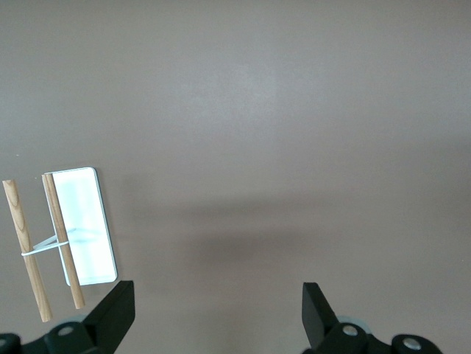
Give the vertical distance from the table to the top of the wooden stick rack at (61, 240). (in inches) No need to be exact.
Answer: 5
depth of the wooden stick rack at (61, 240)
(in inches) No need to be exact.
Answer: 19
